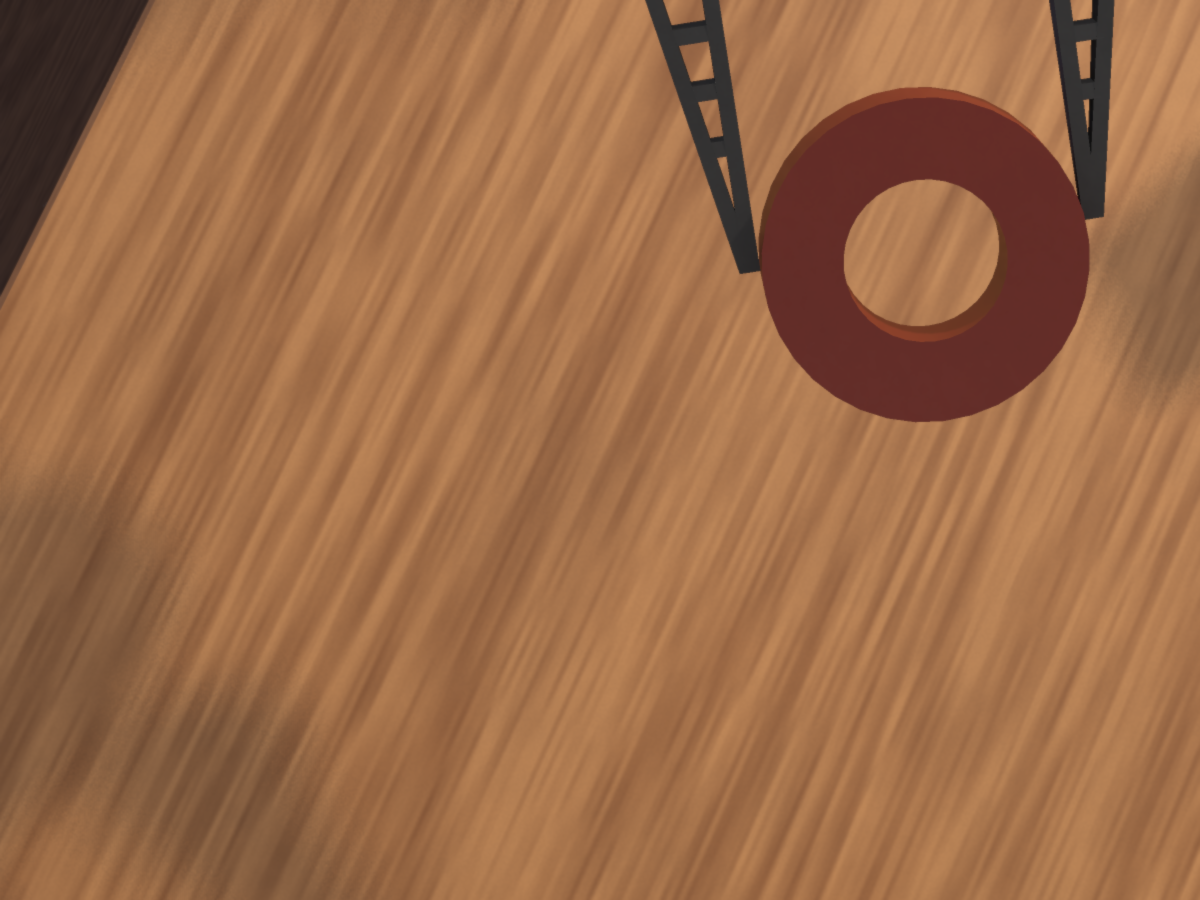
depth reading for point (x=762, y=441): 1.020m
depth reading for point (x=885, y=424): 1.021m
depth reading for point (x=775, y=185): 0.846m
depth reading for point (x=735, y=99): 1.042m
